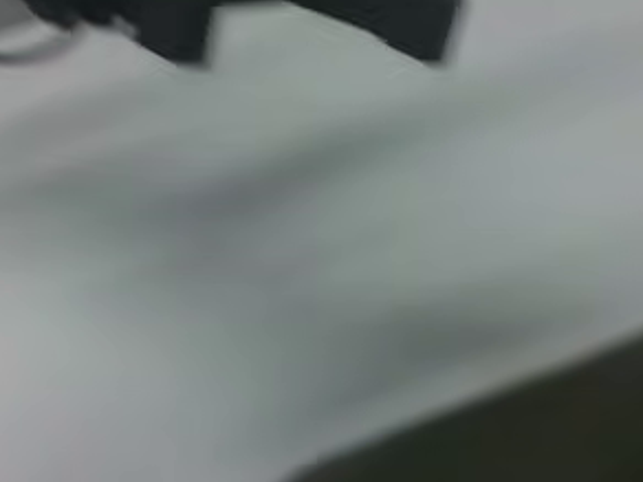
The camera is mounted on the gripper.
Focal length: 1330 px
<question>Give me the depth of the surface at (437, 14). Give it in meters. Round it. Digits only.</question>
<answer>0.45</answer>
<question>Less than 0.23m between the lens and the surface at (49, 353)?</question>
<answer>no</answer>
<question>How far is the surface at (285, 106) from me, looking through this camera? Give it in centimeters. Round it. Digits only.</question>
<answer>63</answer>
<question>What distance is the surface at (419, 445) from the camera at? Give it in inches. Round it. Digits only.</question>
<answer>15</answer>
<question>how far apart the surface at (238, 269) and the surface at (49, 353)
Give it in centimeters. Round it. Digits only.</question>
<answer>8</answer>
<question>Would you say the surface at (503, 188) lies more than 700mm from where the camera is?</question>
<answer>no</answer>
